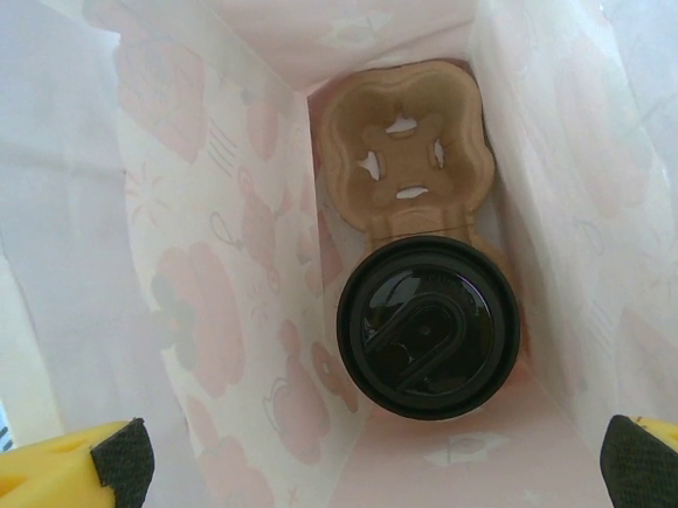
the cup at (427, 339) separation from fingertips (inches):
4.9
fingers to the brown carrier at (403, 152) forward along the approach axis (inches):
10.5
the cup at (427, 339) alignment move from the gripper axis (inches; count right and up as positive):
1.0, -2.0
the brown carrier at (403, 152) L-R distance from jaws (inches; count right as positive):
0.9
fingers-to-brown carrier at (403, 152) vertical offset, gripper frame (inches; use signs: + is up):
0.1
